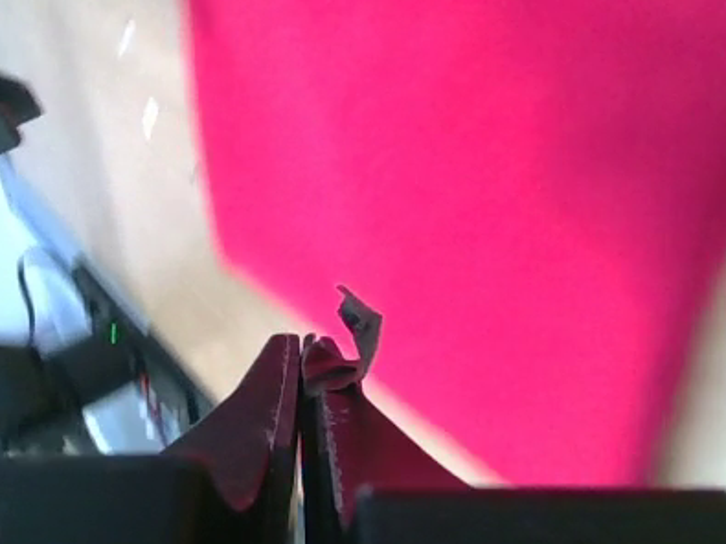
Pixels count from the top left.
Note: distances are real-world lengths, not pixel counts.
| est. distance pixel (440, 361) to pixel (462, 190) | 6.7 cm |
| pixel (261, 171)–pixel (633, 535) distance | 25.7 cm |
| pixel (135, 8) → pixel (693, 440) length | 29.1 cm |
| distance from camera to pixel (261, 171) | 27.9 cm |
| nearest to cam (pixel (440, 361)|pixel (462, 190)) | Pixel (462, 190) |
